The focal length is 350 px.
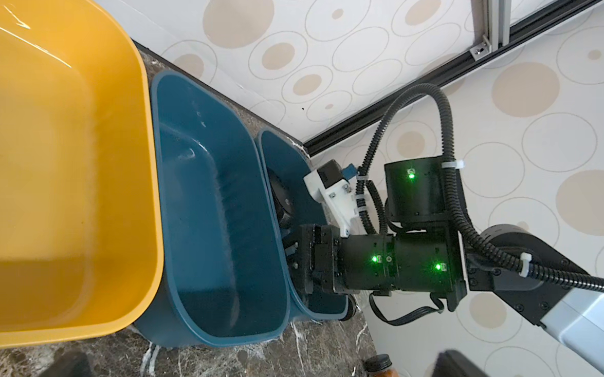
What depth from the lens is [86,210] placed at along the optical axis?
0.832 feet

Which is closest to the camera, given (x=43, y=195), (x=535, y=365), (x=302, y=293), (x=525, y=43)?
(x=43, y=195)

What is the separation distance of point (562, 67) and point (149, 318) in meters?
0.803

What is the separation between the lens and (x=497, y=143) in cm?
72.8

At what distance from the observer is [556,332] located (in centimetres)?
31.8

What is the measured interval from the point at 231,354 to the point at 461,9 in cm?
63.0

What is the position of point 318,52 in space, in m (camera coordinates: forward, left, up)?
(0.599, -0.026, 0.222)

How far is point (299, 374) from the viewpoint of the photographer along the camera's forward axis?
1.442 feet

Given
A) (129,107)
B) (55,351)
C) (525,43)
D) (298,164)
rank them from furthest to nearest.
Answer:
(525,43), (298,164), (129,107), (55,351)

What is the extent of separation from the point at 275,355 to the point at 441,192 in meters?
0.251

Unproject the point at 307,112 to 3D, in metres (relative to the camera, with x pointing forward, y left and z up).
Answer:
(0.765, -0.008, 0.158)

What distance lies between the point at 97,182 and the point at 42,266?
76mm

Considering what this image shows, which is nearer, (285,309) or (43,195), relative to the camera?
(43,195)

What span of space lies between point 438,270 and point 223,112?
0.274 m

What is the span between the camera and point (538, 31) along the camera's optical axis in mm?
703

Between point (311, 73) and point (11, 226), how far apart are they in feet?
1.768

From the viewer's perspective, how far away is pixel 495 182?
72.2 centimetres

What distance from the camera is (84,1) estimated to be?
25.2 cm

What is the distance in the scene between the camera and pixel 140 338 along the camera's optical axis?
26.3 cm

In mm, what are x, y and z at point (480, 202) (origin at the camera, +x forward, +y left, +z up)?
(729, -345, -24)

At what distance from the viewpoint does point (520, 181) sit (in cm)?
70.5

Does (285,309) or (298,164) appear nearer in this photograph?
(285,309)

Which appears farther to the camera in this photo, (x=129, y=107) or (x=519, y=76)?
(x=519, y=76)
